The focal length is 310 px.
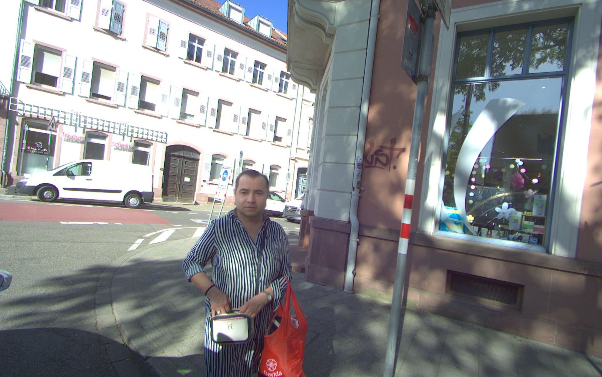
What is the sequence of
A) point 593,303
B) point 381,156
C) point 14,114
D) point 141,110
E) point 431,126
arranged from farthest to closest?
point 141,110 > point 14,114 > point 381,156 > point 431,126 > point 593,303

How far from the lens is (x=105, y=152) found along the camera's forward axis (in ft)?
58.0

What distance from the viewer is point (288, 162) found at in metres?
25.0

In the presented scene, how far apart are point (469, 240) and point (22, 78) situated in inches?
802

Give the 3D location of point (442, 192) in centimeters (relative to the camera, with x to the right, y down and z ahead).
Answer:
(180, -6, 397)

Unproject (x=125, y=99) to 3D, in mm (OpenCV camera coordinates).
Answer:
(-10224, -5410, 17901)

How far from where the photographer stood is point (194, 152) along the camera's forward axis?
20779 millimetres

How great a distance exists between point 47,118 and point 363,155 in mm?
18395

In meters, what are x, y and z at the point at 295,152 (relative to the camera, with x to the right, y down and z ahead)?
(-0.58, -3.45, 25.26)

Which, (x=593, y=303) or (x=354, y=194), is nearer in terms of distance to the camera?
(x=593, y=303)

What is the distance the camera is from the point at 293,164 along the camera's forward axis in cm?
2526

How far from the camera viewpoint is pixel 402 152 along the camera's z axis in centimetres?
413

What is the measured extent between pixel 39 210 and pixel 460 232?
1161cm

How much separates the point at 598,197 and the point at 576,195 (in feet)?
0.57

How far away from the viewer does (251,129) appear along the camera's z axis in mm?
23046

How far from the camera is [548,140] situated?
6.80 metres

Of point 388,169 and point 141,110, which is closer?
point 388,169

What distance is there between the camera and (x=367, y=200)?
4.36m

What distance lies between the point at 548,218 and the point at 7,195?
18.2m

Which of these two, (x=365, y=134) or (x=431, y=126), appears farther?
(x=365, y=134)

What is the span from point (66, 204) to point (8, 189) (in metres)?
2.89

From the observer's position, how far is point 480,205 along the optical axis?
5148 mm

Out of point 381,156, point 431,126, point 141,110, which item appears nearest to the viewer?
point 431,126
